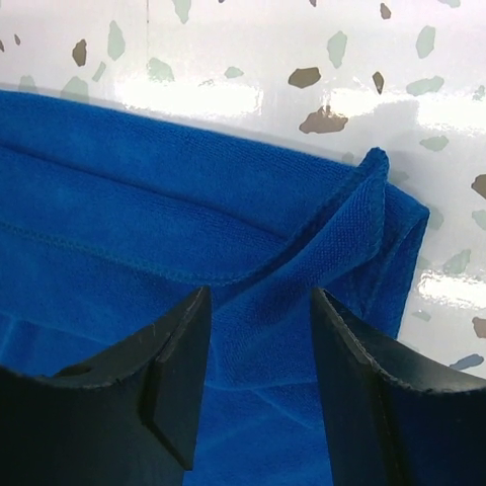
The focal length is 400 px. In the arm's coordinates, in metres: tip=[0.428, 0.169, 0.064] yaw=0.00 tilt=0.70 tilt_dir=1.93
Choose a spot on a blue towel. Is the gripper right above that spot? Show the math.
Blue towel: pixel (91, 215)
Where the gripper would land: (278, 276)
Gap right in the image ~ -0.102 m
Gap up in the image ~ 0.022 m
Image right, in the arm's axes = (cos(yaw), sin(yaw)) = (cos(0.00), sin(0.00)) = (1.000, 0.000)
Image up, in the arm's axes = (-sin(yaw), cos(yaw)) = (0.000, 1.000)
Move = gap right * image right + gap up * image up = -0.102 * (1.000, 0.000) + 0.022 * (0.000, 1.000) = (-0.102, 0.022) m
Goal = tip + move = (0.428, 0.169) + (-0.102, 0.022) = (0.326, 0.191) m
Distance to move = sqrt((-0.102)**2 + 0.022**2) = 0.104 m
Lined up (within 0.02 m)? 0.104 >= 0.02, so no
